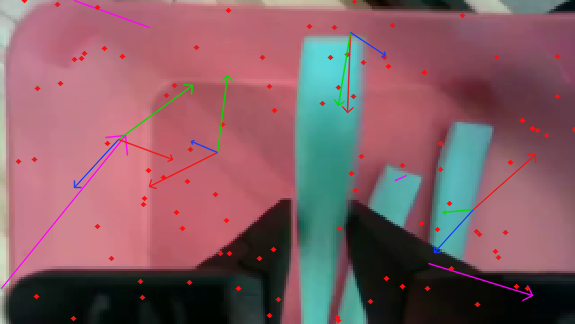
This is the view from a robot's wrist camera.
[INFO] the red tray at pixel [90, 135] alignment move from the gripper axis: Left 4.7 inches, up 0.6 inches
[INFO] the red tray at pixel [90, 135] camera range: 6.1 inches
